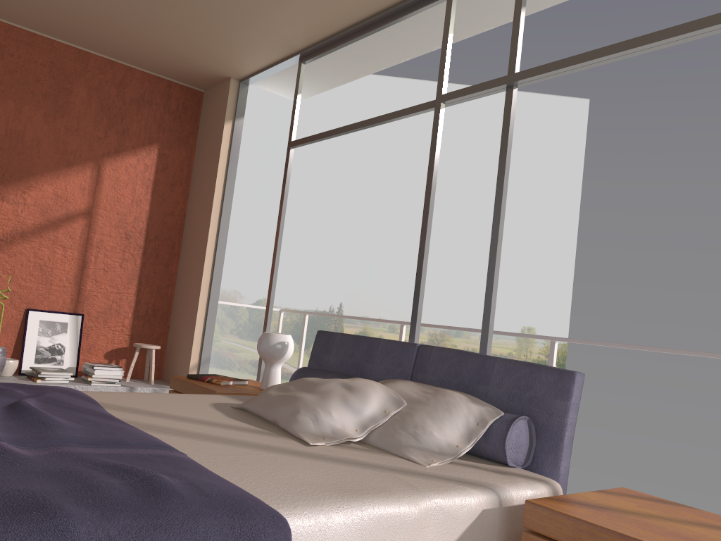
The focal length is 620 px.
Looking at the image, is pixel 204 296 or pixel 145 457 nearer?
pixel 145 457

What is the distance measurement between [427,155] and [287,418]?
21.3m

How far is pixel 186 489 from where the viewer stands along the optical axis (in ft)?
4.61

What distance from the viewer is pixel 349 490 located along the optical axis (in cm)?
167

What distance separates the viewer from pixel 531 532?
1798mm

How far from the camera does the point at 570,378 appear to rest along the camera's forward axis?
231 cm

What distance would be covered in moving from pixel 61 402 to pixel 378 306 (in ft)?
66.7

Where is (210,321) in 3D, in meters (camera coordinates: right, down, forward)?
(-1.36, 0.46, 5.67)

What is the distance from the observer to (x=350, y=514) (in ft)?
5.07

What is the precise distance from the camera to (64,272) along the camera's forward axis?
17.9 ft

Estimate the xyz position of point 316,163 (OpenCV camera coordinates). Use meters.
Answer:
(-1.62, -3.93, 23.02)

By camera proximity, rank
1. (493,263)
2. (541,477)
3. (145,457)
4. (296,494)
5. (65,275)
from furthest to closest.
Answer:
1. (65,275)
2. (493,263)
3. (541,477)
4. (145,457)
5. (296,494)

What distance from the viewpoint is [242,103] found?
586 cm

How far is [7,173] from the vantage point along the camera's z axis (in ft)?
17.0

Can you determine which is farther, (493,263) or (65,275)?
(65,275)

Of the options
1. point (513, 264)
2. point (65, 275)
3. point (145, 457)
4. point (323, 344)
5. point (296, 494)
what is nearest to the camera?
point (296, 494)

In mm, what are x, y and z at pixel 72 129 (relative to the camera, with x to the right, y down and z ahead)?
(-2536, -1242, 5493)

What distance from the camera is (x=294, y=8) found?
14.4 ft

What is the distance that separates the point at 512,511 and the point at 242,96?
191 inches

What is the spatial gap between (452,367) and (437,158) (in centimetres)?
143

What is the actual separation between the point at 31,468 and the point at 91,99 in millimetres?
4918

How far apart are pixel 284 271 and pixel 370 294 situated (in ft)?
10.5

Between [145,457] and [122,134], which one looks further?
[122,134]
